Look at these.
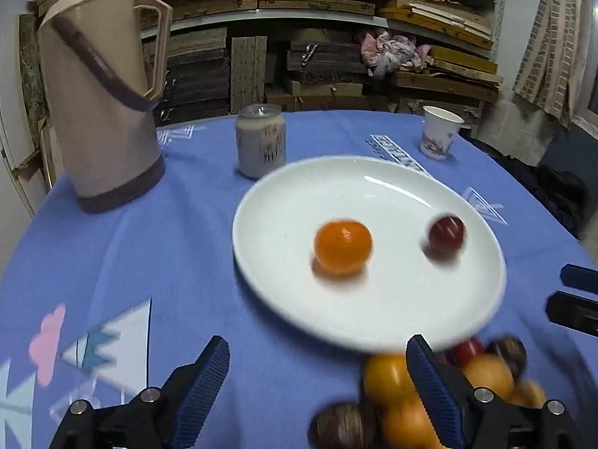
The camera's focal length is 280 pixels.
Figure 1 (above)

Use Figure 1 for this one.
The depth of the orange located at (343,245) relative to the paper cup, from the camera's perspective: closer.
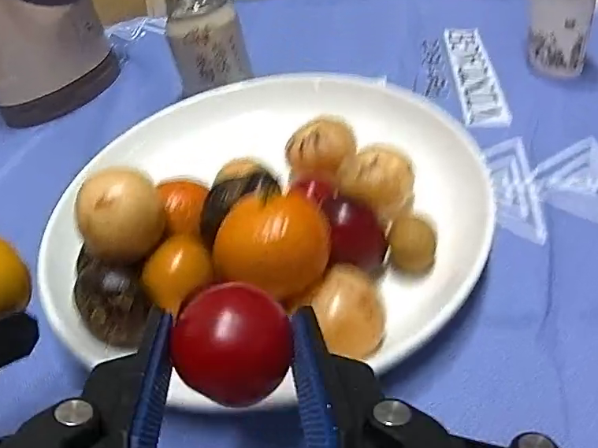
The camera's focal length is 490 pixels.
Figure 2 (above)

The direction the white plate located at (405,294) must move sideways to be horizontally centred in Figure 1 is left.
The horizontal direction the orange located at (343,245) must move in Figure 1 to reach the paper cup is right.
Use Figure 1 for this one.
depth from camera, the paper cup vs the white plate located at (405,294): farther
